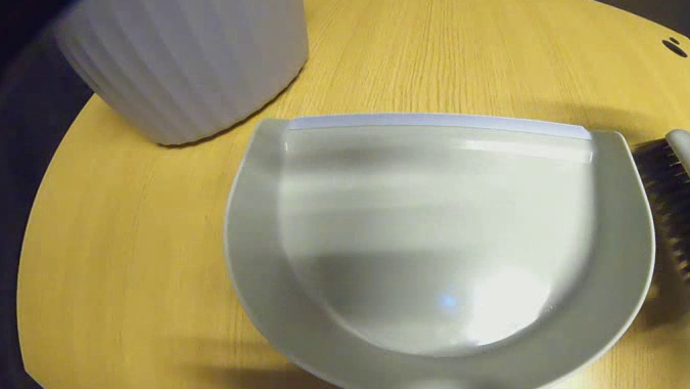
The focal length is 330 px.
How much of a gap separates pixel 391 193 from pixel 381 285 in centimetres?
4.9

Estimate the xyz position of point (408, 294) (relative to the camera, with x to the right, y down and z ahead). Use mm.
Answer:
(28, 51, 140)

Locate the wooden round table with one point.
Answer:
(134, 290)

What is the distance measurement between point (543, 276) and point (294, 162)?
0.139 meters

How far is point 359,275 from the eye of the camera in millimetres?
147

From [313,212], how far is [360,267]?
38 millimetres

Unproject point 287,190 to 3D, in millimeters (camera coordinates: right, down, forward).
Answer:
(-30, -3, 167)

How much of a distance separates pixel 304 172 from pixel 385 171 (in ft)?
0.137

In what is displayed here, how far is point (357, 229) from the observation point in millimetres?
154

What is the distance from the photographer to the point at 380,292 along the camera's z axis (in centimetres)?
14.3

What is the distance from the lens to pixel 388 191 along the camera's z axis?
0.156 m

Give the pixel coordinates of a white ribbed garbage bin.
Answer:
(204, 34)

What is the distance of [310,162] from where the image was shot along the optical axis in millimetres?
167

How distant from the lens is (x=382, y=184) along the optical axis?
0.158 meters

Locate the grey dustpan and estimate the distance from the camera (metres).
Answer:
[440, 228], 0.146 metres

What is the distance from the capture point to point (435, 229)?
14.6 centimetres

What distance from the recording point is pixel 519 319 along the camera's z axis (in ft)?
0.399
